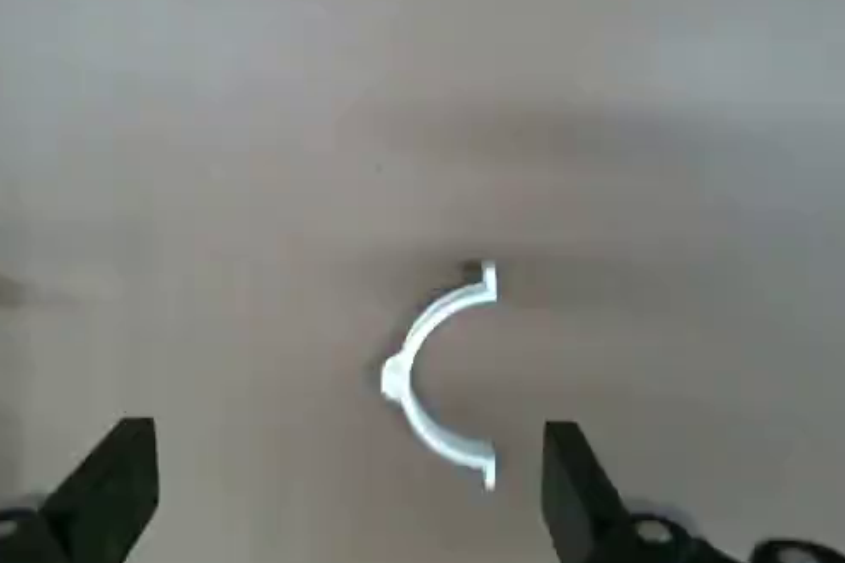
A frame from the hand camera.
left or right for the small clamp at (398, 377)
Right
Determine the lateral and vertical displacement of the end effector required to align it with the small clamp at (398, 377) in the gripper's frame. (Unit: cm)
Right: 1.0 centimeters, down: 8.7 centimeters
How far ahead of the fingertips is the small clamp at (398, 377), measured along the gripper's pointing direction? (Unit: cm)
26.0 centimeters
